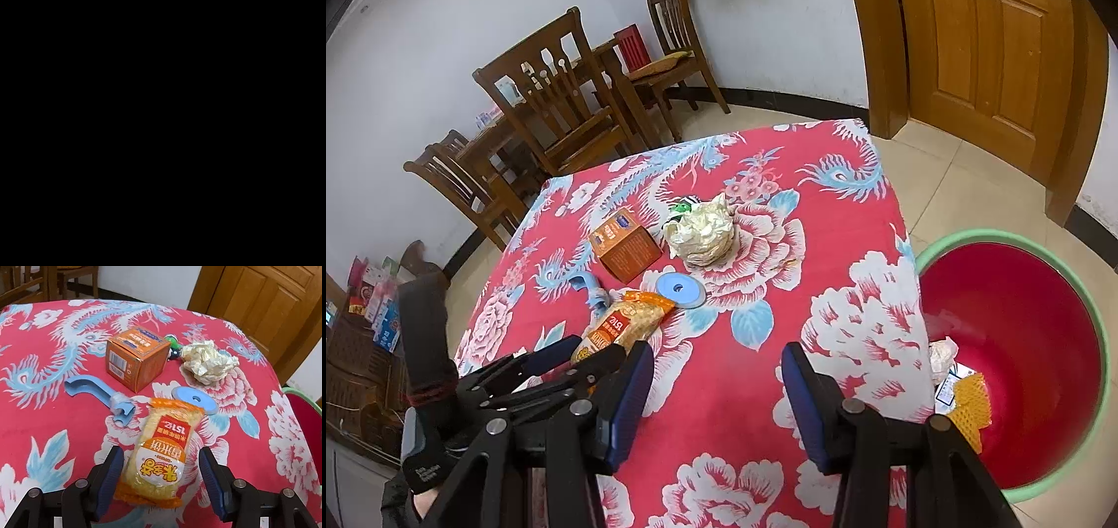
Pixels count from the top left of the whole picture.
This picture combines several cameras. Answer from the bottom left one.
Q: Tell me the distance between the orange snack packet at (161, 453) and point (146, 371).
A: Around 0.079 meters
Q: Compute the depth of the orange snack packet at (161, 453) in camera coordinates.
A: Around 0.115 meters
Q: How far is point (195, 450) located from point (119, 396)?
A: Around 0.082 meters
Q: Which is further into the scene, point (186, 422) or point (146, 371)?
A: Point (146, 371)
